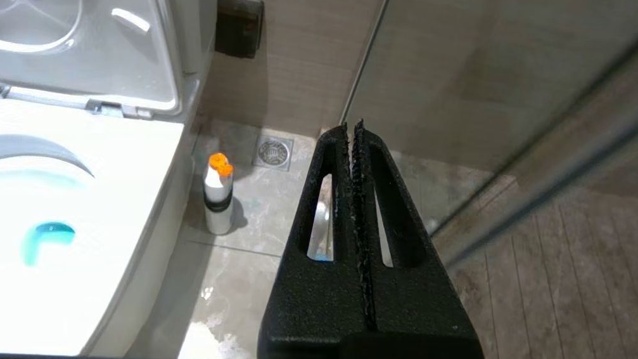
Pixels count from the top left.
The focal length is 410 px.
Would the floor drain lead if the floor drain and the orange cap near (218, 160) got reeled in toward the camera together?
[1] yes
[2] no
2
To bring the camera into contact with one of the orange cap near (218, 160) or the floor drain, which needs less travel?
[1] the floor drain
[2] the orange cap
2
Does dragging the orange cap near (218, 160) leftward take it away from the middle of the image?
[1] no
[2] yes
2
